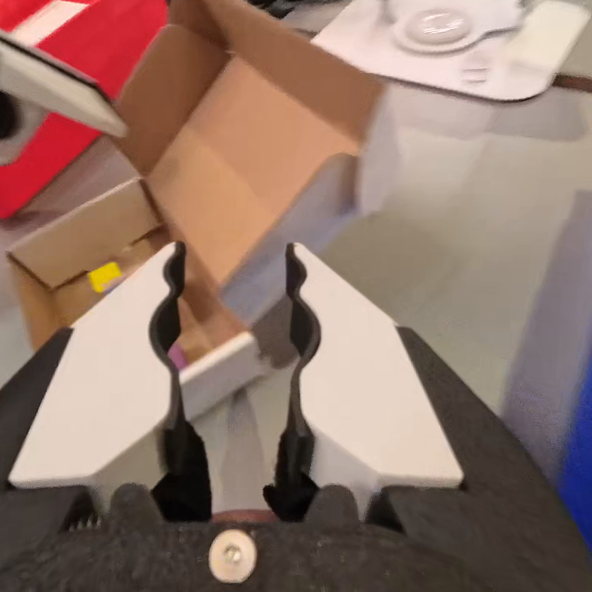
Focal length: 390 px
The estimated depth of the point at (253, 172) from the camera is 211 mm.
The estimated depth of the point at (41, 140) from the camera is 316 mm.
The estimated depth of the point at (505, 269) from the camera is 275 mm.
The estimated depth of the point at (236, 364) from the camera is 207 mm.
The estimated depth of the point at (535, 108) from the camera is 352 mm.
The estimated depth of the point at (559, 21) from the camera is 407 mm.
